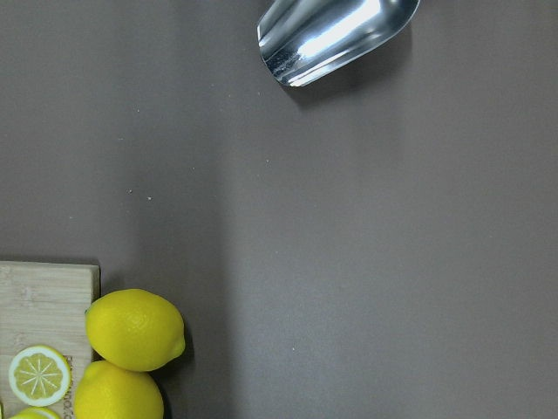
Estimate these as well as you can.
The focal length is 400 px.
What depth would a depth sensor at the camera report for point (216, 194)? About 387 mm.
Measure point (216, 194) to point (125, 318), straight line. About 135 mm.
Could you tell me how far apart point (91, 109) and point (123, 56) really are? About 60 mm.
